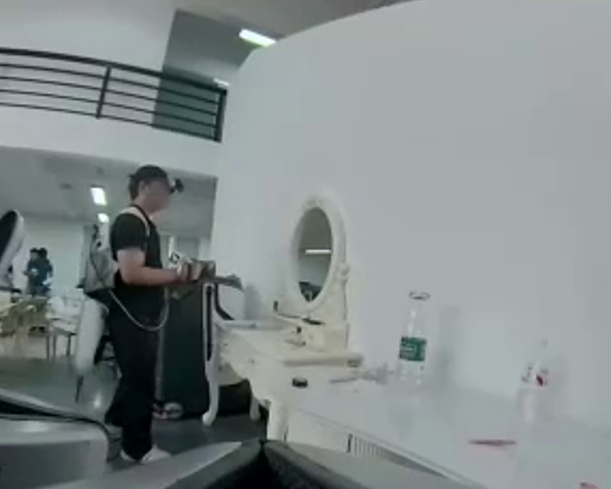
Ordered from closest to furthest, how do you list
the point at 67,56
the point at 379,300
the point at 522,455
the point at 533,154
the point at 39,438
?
the point at 39,438
the point at 522,455
the point at 533,154
the point at 379,300
the point at 67,56

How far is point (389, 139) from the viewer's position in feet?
4.982

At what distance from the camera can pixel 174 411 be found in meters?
1.888

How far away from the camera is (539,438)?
58.6cm

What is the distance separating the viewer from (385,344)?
1.358m

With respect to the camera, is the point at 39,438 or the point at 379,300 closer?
the point at 39,438

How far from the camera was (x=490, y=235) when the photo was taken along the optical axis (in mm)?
1060

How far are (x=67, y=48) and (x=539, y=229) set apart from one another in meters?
4.663

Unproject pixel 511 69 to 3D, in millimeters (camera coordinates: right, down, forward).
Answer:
(743, -642, 1040)

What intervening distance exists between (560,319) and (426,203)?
0.662 m

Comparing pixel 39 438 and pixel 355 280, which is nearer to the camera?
pixel 39 438

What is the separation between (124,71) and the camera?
3.355 m

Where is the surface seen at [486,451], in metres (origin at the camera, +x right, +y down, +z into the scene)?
(0.376, 0.399, 0.535)

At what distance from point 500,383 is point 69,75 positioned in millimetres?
4637

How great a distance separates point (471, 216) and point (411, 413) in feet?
2.396

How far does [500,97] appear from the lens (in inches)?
42.22

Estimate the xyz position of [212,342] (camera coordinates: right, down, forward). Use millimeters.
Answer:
(-622, 656, 2045)

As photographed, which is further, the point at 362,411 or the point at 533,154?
the point at 533,154

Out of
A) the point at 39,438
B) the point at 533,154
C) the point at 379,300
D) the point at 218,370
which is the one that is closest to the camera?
the point at 39,438

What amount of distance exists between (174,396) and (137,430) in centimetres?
52.0

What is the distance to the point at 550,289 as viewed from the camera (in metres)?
0.865

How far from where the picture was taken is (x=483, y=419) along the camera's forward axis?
0.710 metres

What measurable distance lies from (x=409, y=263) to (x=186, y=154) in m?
3.127
